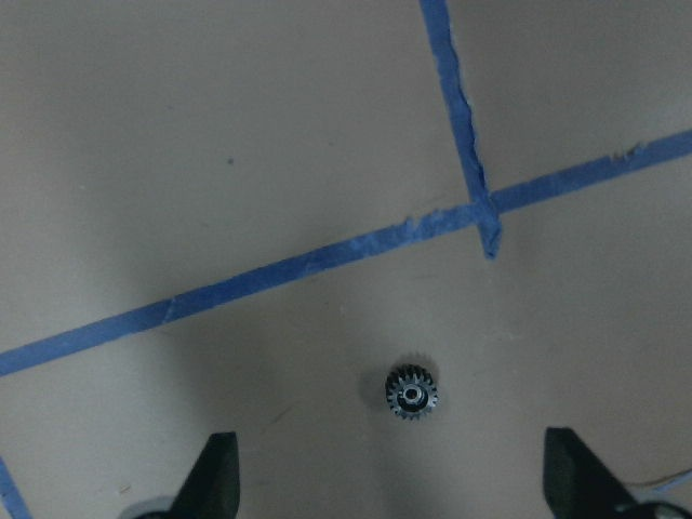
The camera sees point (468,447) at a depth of 23.0 centimetres.
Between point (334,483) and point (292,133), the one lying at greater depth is point (334,483).
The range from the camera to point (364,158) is 20.3 centimetres.
